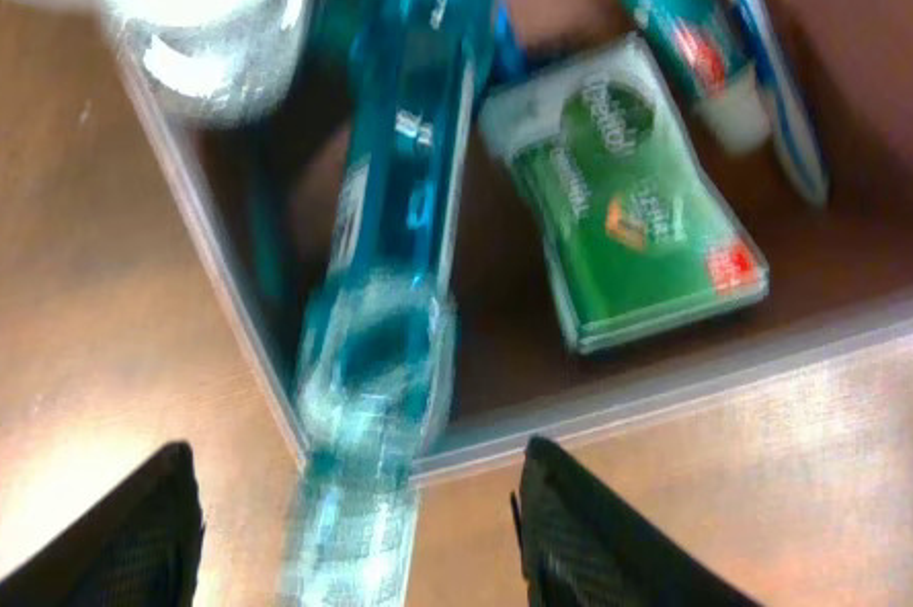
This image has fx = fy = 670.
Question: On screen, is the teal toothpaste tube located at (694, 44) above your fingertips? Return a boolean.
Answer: True

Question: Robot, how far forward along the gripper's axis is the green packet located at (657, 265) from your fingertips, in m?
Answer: 0.099

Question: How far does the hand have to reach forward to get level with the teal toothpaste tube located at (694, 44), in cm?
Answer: 15.6

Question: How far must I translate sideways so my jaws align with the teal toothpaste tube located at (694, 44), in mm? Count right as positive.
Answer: 110

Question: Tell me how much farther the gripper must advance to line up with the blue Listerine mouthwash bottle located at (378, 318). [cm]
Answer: 5.2

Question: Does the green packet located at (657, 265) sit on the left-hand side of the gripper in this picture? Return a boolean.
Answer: False

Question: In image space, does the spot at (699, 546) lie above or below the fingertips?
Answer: Below

